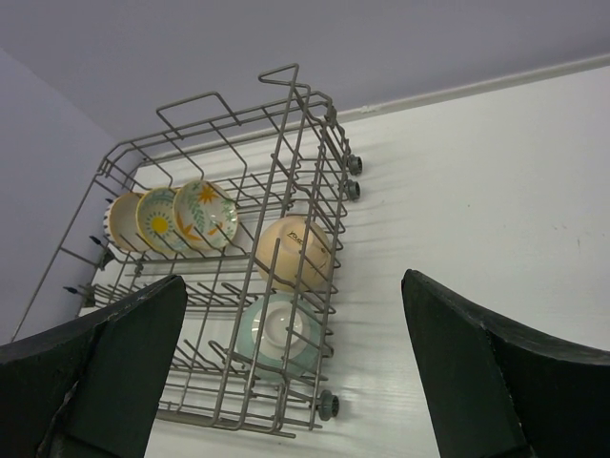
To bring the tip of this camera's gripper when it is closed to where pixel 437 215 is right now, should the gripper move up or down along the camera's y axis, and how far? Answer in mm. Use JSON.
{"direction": "up", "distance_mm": 44}

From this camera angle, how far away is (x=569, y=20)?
53.4 cm

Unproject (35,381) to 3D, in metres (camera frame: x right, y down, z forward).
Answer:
(-0.049, 0.027, 0.067)

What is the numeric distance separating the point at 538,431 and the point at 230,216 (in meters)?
0.635

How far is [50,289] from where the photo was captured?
774 millimetres

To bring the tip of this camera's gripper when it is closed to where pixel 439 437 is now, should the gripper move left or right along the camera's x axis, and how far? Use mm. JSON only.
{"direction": "right", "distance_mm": 44}

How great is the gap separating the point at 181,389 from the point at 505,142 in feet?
2.042

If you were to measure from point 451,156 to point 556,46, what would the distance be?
0.227 m

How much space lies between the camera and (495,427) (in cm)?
7.7

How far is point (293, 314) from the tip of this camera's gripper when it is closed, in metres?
0.249

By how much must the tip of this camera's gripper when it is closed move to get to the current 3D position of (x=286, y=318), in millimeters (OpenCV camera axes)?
(-19, 82, 294)

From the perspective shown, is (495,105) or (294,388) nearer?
(294,388)

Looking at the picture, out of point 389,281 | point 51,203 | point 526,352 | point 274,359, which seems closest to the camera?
point 526,352

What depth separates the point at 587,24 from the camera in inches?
21.05

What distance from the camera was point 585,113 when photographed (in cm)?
53.1

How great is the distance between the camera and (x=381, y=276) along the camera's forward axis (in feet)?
1.780

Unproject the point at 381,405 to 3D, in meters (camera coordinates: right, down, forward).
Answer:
(0.092, 0.214, 0.461)

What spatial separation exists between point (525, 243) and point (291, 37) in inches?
18.80

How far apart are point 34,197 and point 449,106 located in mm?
820

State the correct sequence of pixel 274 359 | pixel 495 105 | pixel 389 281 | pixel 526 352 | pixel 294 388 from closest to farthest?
pixel 526 352 → pixel 274 359 → pixel 294 388 → pixel 389 281 → pixel 495 105

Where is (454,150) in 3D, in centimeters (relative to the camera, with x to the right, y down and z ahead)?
(23.2, -12.8, 59.2)

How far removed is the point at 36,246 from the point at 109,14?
46.9 cm

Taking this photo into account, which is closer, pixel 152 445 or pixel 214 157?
pixel 152 445

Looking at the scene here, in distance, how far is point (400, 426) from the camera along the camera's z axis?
0.442 metres

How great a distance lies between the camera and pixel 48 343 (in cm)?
8.0

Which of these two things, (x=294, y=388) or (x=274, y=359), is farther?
(x=294, y=388)

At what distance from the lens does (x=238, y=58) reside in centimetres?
67.3
